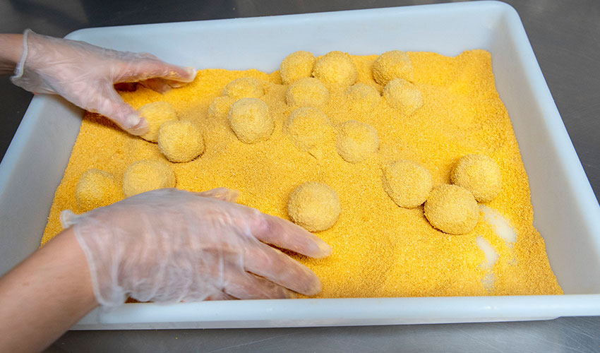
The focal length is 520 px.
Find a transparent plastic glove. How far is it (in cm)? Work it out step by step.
Position in the image: (192, 250)
Endpoints: (63, 224), (327, 254)
Size in pixels = √((327 - 63)² + (254 - 224)²) = 266 px
Actual size ≈ 18.8 cm
Distance from the camera = focal length · actual size / size in pixels = 520 · 18.8 / 266 = 36.8 cm
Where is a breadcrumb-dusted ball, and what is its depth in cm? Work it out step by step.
Position in the image: (452, 209)
Endpoints: (427, 198), (476, 222)
Size in pixels = √((476 - 427)² + (222 - 198)²) = 55 px
Actual size ≈ 4.3 cm
Distance from the camera = focal length · actual size / size in pixels = 520 · 4.3 / 55 = 40.7 cm
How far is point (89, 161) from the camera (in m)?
0.499
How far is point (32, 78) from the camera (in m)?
0.475
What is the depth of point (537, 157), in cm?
44.1
